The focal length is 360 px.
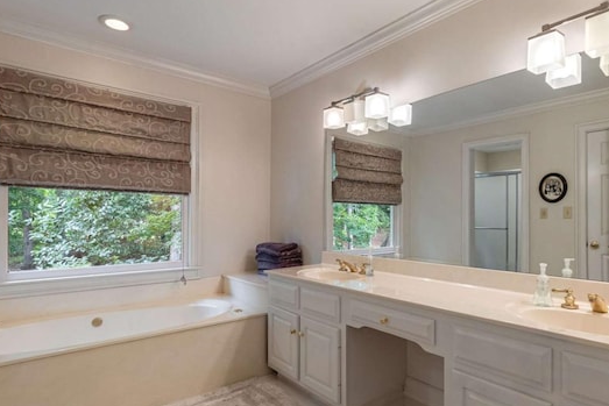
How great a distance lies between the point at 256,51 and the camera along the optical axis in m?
2.81

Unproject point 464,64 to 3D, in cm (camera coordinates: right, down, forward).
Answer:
(90, -78, 198)

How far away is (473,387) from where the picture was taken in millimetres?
1340

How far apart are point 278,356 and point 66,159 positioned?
6.73ft

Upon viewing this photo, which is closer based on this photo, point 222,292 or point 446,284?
point 446,284

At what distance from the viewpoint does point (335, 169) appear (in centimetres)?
287

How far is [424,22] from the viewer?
2174mm

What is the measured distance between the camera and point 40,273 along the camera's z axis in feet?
8.76

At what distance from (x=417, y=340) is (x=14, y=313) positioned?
2652 millimetres

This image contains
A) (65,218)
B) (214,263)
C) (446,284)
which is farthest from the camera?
(214,263)

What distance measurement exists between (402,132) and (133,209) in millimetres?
2233

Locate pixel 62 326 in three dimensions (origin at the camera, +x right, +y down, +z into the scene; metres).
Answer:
(-1.69, 0.87, 2.60)

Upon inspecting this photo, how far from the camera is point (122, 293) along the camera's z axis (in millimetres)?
2931

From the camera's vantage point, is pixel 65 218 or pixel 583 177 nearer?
pixel 583 177

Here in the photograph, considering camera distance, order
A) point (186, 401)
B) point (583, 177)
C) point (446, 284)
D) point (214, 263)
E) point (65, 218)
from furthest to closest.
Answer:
point (214, 263)
point (65, 218)
point (186, 401)
point (446, 284)
point (583, 177)

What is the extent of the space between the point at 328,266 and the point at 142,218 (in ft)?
5.29

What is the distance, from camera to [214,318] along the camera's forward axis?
2.61 metres

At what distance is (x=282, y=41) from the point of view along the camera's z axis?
262 cm

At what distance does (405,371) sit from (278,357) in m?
0.88

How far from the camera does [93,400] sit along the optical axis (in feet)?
6.87

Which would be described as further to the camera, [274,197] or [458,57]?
[274,197]

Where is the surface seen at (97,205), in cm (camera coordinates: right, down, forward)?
(-160, 2, 290)

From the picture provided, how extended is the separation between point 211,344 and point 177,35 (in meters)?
2.18
